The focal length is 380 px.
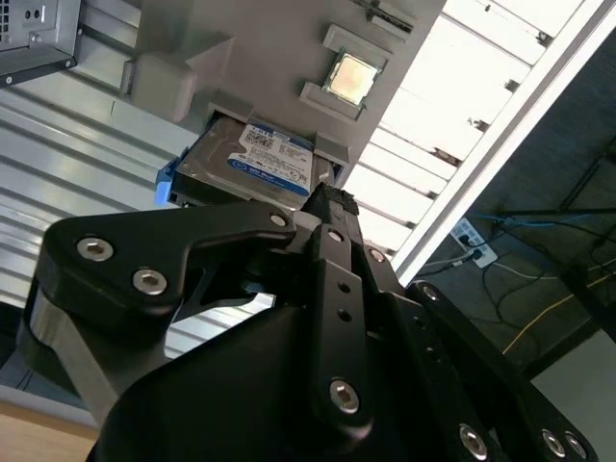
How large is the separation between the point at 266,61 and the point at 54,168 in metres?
0.251

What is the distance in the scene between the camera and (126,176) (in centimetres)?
39.2

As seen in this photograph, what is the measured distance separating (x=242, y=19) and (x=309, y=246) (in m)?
0.259

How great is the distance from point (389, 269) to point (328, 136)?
24.5cm

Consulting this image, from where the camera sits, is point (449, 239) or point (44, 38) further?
point (449, 239)

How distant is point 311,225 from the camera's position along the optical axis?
0.449 feet

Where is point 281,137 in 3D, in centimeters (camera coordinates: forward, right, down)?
(32.7, -2.1, -7.8)

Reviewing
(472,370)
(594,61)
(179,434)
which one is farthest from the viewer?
(594,61)

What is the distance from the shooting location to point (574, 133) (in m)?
1.167

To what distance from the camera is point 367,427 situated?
2.48 inches

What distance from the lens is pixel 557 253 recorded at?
1.369m

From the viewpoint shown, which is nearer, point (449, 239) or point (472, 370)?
point (472, 370)

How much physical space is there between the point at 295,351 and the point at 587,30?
14.59 inches

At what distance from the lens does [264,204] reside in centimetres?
12.1

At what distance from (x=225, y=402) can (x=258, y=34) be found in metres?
0.311

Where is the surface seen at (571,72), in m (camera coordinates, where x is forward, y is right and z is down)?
(0.322, 0.226, -0.133)

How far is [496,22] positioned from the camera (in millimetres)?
306

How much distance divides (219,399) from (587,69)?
1.384m

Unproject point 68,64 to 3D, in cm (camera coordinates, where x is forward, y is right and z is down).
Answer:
(31.8, -20.1, -13.9)

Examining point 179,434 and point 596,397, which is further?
point 596,397

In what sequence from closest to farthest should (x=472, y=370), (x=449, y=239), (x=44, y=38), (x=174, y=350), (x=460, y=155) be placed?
(x=472, y=370), (x=44, y=38), (x=460, y=155), (x=174, y=350), (x=449, y=239)

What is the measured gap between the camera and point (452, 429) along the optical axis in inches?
2.69

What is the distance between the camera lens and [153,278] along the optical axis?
7.5cm
